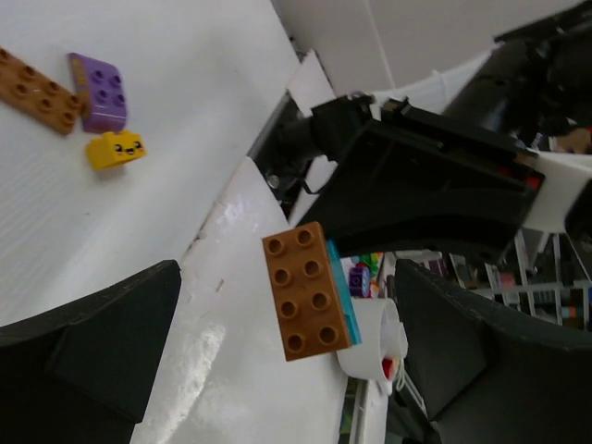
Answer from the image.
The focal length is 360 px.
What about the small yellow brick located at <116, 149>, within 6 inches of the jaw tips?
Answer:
no
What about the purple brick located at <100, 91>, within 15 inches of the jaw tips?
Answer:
yes
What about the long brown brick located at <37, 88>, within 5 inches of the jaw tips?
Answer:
no
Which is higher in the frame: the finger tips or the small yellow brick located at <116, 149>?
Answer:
the small yellow brick located at <116, 149>
